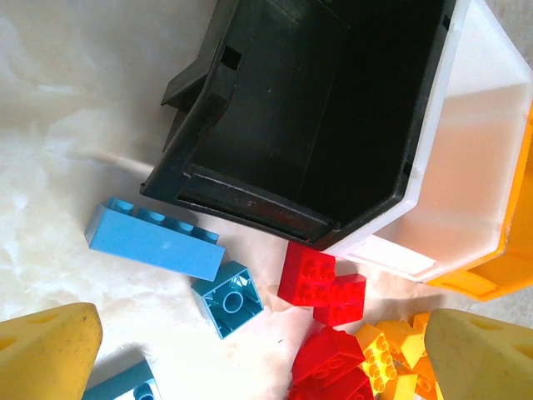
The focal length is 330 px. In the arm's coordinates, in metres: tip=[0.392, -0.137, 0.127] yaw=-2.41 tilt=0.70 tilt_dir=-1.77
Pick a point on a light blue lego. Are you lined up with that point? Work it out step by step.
Light blue lego: pixel (146, 237)
Where the gripper would land if it went straight down: (171, 264)
Error right in the image ≈ -0.011 m
Error up in the image ≈ 0.014 m
Image right, in the arm's axes = (cos(yaw), sin(yaw)) = (cos(-2.41), sin(-2.41)) = (-0.744, -0.668)
Image up, in the arm's axes = (-sin(yaw), cos(yaw)) = (0.668, -0.744)
Move = error right × image right + error up × image up = -0.011 × (-0.744, -0.668) + 0.014 × (0.668, -0.744) = (0.018, -0.003) m
Target = tip + move = (0.392, -0.137) + (0.018, -0.003) = (0.410, -0.140) m
Distance to move = √(0.018² + (-0.003)²) = 0.018 m
Lined up (within 0.02 m)? 0.018 < 0.02, so yes
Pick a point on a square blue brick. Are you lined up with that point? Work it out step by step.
Square blue brick: pixel (137, 381)
Where the gripper would land if it went straight down: (171, 264)
Error right in the image ≈ -0.013 m
Error up in the image ≈ -0.066 m
Image right, in the arm's axes = (cos(yaw), sin(yaw)) = (cos(-2.41), sin(-2.41)) = (-0.744, -0.668)
Image up, in the arm's axes = (-sin(yaw), cos(yaw)) = (0.668, -0.744)
Move = error right × image right + error up × image up = -0.013 × (-0.744, -0.668) + (-0.066) × (0.668, -0.744) = (-0.034, 0.058) m
Target = tip + move = (0.392, -0.137) + (-0.034, 0.058) = (0.358, -0.079) m
Distance to move = √((-0.034)² + 0.058²) = 0.067 m
Lined up (within 0.02 m)? 0.067 ≥ 0.02, so no
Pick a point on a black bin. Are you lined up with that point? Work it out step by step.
Black bin: pixel (302, 95)
Where the gripper would land if it went straight down: (171, 264)
Error right in the image ≈ 0.101 m
Error up in the image ≈ 0.101 m
Image right, in the arm's axes = (cos(yaw), sin(yaw)) = (cos(-2.41), sin(-2.41)) = (-0.744, -0.668)
Image up, in the arm's axes = (-sin(yaw), cos(yaw)) = (0.668, -0.744)
Move = error right × image right + error up × image up = 0.101 × (-0.744, -0.668) + 0.101 × (0.668, -0.744) = (-0.008, -0.143) m
Target = tip + move = (0.392, -0.137) + (-0.008, -0.143) = (0.384, -0.280) m
Distance to move = √((-0.008)² + (-0.143)²) = 0.143 m
Lined up (within 0.02 m)? 0.143 ≥ 0.02, so no
